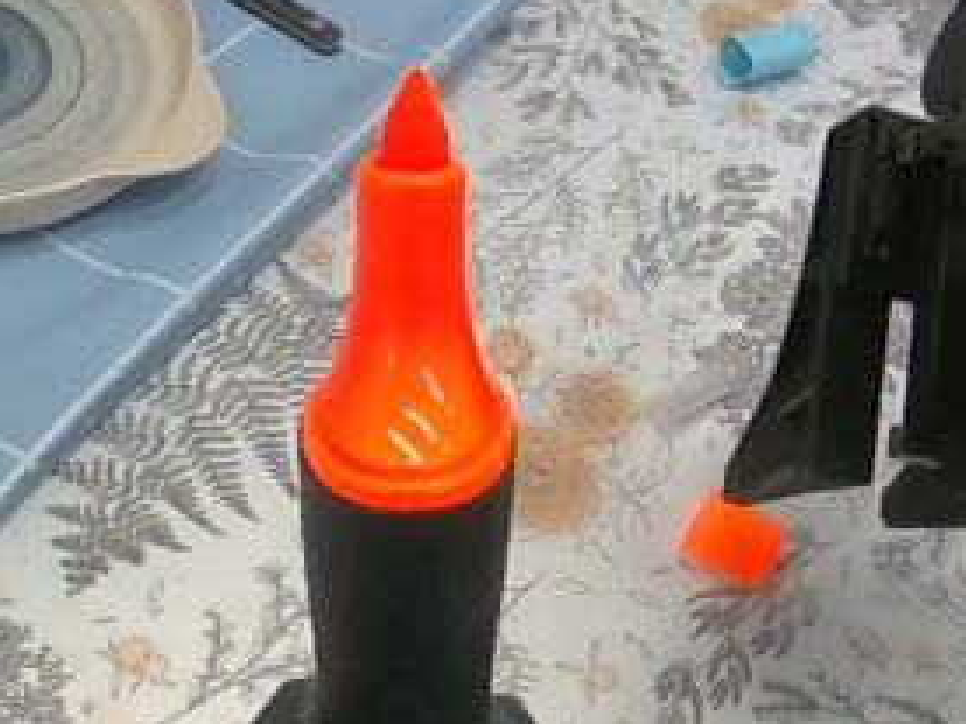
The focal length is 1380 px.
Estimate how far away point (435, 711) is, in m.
0.109
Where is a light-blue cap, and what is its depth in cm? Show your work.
Pixel: (761, 54)
Opposite edges: (719, 67), (816, 38)
Span in pixels = √((816 − 719)² + (67 − 38)²) = 101 px
Physical span ≈ 4.6 cm
Depth = focal length × physical span / span in pixels = 1380 × 4.6 / 101 = 62.9 cm
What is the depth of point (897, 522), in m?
0.447
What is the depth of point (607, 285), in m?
0.533
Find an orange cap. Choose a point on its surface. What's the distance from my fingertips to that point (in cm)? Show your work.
Where the fingertips would meet: at (404, 721), depth ≈ 14.9 cm
Orange cap: at (411, 421), depth ≈ 9.7 cm
Forward = object depth − fingertip depth = 9.7 − 14.9 = -5.2 cm
Right of the fingertips ≈ 0.1 cm
Down from the fingertips ≈ -2.7 cm
Straight-line distance = √(forward² + right² + down²) = √((-5.2)² + 0.1² + (-2.7)²) = 5.9 cm
